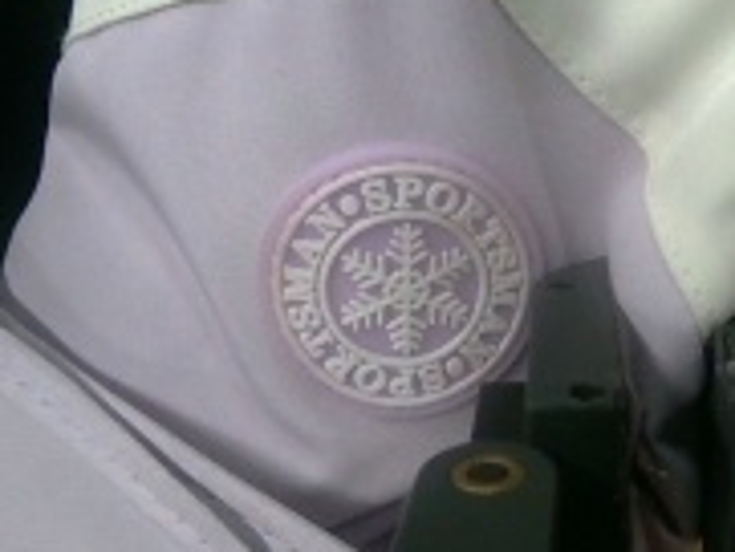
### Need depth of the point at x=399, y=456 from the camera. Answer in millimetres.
Approximately 91 mm.

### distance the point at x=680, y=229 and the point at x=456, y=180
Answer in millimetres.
Approximately 22 mm.

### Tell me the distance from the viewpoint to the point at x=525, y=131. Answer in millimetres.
Approximately 85 mm.

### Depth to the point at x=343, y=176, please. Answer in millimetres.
Approximately 85 mm.

